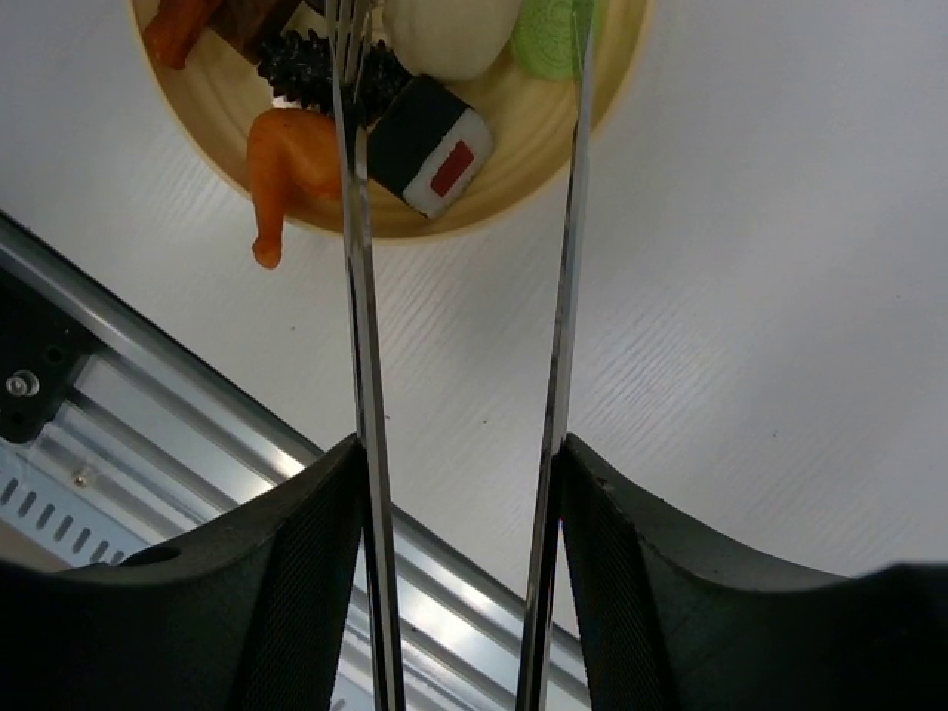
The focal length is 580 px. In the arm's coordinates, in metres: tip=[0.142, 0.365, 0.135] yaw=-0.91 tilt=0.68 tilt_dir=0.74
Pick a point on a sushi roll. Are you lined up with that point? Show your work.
Sushi roll: at (430, 144)
Spot straight below the gripper: (479, 352)
Gap right in the image ≈ -0.016 m
Gap up in the image ≈ 0.083 m
Image right, in the arm's axes = (cos(yaw), sin(yaw)) = (cos(-0.91), sin(-0.91)) = (0.614, -0.790)
Image up, in the arm's axes = (-sin(yaw), cos(yaw)) = (0.790, 0.614)
Move = gap right · image right + gap up · image up = -0.016 · (0.614, -0.790) + 0.083 · (0.790, 0.614) = (0.056, 0.064) m
Target = tip + move = (0.142, 0.365) + (0.056, 0.064) = (0.198, 0.429) m
Distance to move = √(0.056² + 0.064²) = 0.085 m
Lined up (within 0.02 m)? 0.085 ≥ 0.02, so no
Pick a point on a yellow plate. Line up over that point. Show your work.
Yellow plate: at (215, 97)
Spot straight below the gripper: (479, 352)
Gap right in the image ≈ -0.111 m
Gap up in the image ≈ 0.109 m
Image right, in the arm's axes = (cos(yaw), sin(yaw)) = (cos(-0.91), sin(-0.91)) = (0.614, -0.790)
Image up, in the arm's axes = (-sin(yaw), cos(yaw)) = (0.790, 0.614)
Move = gap right · image right + gap up · image up = -0.111 · (0.614, -0.790) + 0.109 · (0.790, 0.614) = (0.018, 0.155) m
Target = tip + move = (0.142, 0.365) + (0.018, 0.155) = (0.160, 0.520) m
Distance to move = √(0.018² + 0.155²) = 0.156 m
Lined up to begin with (within 0.02 m)? 0.156 ≥ 0.02, so no
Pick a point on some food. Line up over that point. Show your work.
Food: at (291, 141)
Spot straight below the gripper: (479, 352)
Gap right in the image ≈ -0.072 m
Gap up in the image ≈ 0.088 m
Image right, in the arm's axes = (cos(yaw), sin(yaw)) = (cos(-0.91), sin(-0.91)) = (0.614, -0.790)
Image up, in the arm's axes = (-sin(yaw), cos(yaw)) = (0.790, 0.614)
Move = gap right · image right + gap up · image up = -0.072 · (0.614, -0.790) + 0.088 · (0.790, 0.614) = (0.025, 0.111) m
Target = tip + move = (0.142, 0.365) + (0.025, 0.111) = (0.167, 0.476) m
Distance to move = √(0.025² + 0.111²) = 0.114 m
Lined up to begin with (within 0.02 m)? 0.114 ≥ 0.02, so no
